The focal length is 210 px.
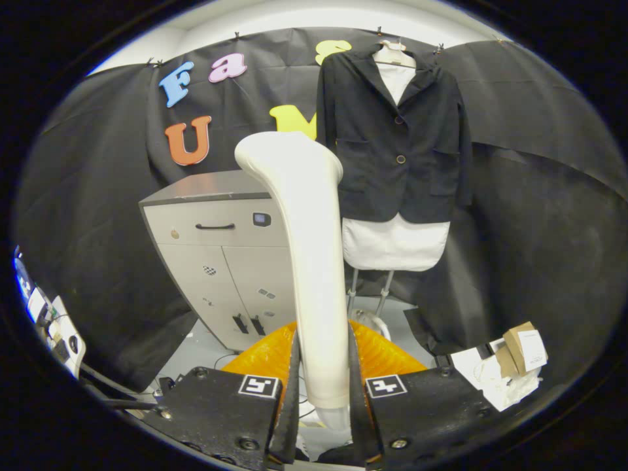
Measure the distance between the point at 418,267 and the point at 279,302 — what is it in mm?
473

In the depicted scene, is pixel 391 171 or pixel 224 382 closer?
pixel 224 382

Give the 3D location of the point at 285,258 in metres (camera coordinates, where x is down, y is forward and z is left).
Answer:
(0.072, 0.566, 0.078)

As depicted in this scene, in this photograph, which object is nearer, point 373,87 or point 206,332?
point 373,87

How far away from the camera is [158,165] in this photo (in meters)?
0.869

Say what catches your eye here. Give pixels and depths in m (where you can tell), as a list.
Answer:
- garment steamer (311, 262)
- hanger (395, 55)
- grey cabinet (218, 252): 0.553 m
- dark jacket (395, 141): 0.467 m
- white shirt (394, 244): 0.574 m

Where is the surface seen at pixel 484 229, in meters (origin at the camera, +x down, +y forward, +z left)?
(-0.034, 0.719, -0.764)

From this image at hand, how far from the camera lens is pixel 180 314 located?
1076 millimetres

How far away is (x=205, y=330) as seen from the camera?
105.6 cm

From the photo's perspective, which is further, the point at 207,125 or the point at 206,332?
the point at 206,332

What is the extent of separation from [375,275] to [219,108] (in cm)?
135.8

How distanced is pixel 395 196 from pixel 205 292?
70.1 cm

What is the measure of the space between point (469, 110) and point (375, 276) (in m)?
1.160

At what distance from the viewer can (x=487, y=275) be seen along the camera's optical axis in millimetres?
730

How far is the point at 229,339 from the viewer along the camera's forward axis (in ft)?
2.721

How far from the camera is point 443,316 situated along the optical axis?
102.7 centimetres

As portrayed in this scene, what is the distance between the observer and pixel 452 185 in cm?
48.6

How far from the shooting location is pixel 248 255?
0.559 m
